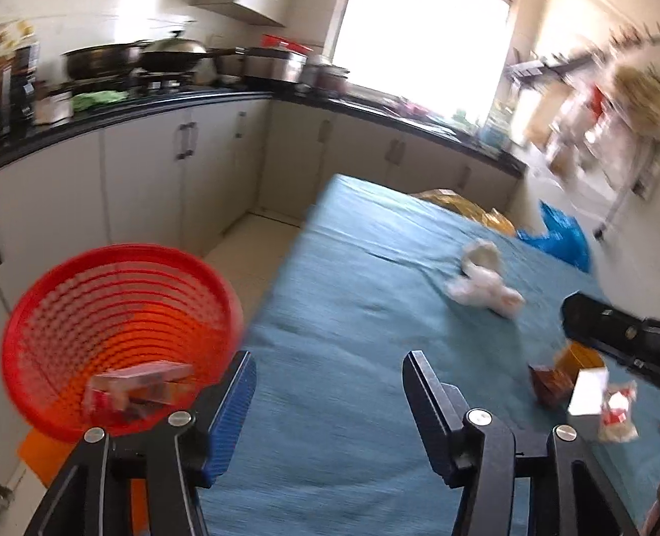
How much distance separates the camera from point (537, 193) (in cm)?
121.3

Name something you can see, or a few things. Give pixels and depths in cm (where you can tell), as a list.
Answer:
- dark counter [81,123]
- blue tablecloth [357,335]: 25.2 cm
- red mesh basket [116,304]
- blue bag [564,239]: 81.5 cm

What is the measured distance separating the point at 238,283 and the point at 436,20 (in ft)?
7.00

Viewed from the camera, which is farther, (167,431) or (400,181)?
(400,181)

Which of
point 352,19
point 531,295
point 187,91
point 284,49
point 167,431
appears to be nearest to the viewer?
point 167,431

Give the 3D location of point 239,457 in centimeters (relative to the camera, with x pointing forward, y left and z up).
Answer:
(14.4, 5.1, -10.5)

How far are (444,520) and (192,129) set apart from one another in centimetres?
119.6

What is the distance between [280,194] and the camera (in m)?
1.81

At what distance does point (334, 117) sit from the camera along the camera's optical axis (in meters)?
1.51

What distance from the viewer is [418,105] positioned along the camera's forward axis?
1810 mm

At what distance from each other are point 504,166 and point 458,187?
297mm

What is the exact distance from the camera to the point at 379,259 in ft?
1.19

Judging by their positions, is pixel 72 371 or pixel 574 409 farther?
pixel 72 371

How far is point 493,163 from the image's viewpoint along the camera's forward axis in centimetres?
143.5

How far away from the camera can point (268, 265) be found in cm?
151.3

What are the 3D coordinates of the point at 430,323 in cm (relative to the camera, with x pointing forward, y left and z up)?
(28.9, -9.9, -5.4)

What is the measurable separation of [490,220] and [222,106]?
43.58 inches

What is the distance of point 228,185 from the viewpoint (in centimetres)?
141.6
